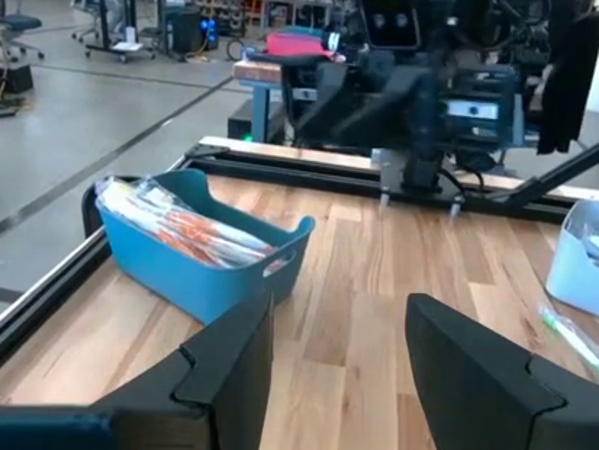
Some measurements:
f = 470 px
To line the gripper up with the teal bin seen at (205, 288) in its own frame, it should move 3.7 inches to the left and 4.9 inches down.
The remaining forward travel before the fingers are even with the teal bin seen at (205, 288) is 10.7 inches.
